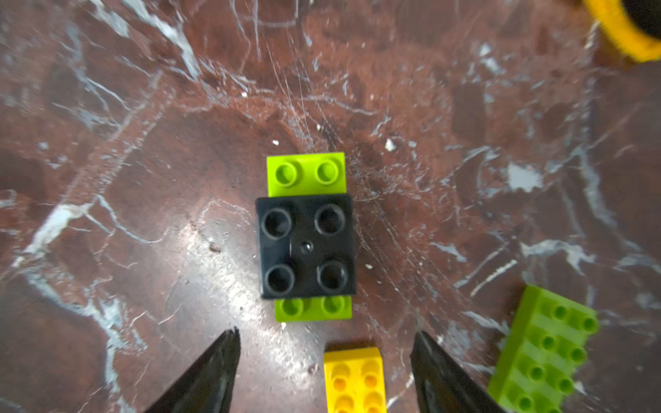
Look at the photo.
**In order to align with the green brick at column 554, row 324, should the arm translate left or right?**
Right.

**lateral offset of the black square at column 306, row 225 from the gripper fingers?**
Left by 0.6 centimeters.

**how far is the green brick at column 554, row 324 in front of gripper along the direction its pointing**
2.2 centimeters.

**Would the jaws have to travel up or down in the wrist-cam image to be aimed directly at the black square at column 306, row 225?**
Up.

